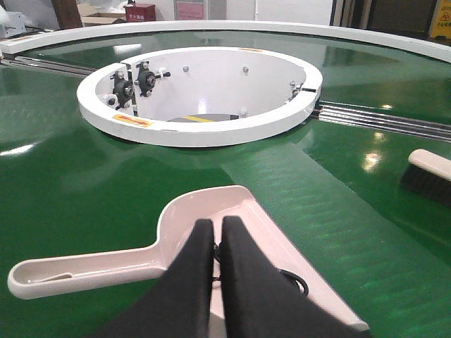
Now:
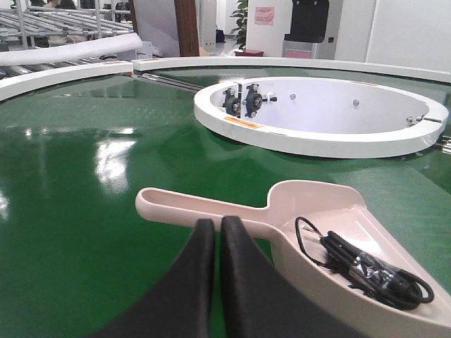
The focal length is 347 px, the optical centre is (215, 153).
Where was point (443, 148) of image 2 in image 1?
[320, 115]
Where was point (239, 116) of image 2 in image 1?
[133, 100]
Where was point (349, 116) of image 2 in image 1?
[242, 83]
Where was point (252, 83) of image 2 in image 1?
[141, 61]
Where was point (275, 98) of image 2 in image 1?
[169, 73]
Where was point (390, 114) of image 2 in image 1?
[276, 79]
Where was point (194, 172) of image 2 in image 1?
[86, 190]
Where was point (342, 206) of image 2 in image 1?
[233, 204]
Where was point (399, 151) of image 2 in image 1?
[282, 129]
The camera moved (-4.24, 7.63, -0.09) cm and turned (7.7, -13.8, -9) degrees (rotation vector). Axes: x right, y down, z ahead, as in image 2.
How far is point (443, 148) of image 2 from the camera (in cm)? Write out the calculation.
In image 1: (320, 115)
Lens distortion: small
With the camera's turn undone = (320, 115) rotated by (-7.7, 13.8, 9) degrees = (421, 186)
Disparity in y = 186 - 148 = 38 px
Pixels from centre = 186 - 153 = 33 px
Depth = (focal length * move down - pixels from centre * move ahead) / disparity = (347 * 7.63 - 33 * (-0.09)) / 38 = (2647.61 - (-2.97)) / 38 = 2650.58 / 38 = 69.8 cm
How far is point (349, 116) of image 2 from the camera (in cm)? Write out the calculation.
In image 1: (242, 83)
Lens distortion: small
With the camera's turn undone = (242, 83) rotated by (-7.7, 13.8, 9) degrees = (335, 140)
Disparity in y = 140 - 116 = 24 px
Pixels from centre = 140 - 153 = -13 px
Depth = (focal length * move down - pixels from centre * move ahead) / disparity = (347 * 7.63 - (-13) * (-0.09)) / 24 = (2647.61 - 1.17) / 24 = 2646.44 / 24 = 110.3 cm
